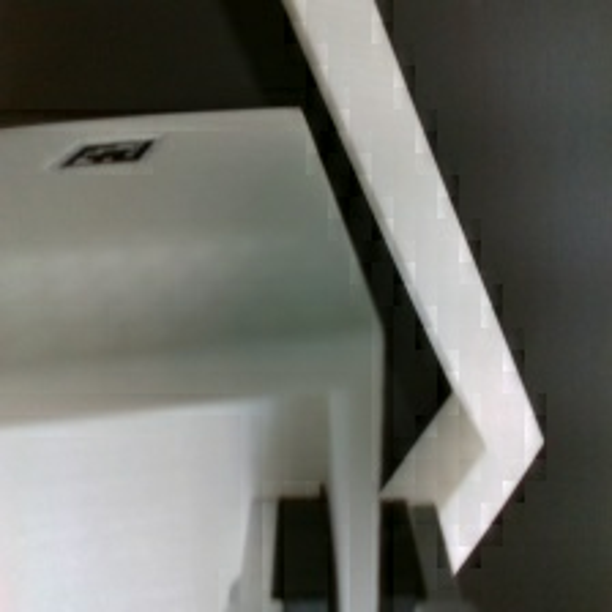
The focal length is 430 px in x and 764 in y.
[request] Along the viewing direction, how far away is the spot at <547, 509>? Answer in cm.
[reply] I'd estimate 22.9 cm.
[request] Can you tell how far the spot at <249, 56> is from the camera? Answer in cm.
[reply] 16.2 cm or so.
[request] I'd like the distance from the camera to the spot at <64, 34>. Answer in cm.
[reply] Estimated at 15.1 cm.
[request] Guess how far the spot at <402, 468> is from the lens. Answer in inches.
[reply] I'd estimate 8.2 in.
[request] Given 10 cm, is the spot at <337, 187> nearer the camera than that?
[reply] No
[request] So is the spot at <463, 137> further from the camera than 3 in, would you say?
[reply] Yes
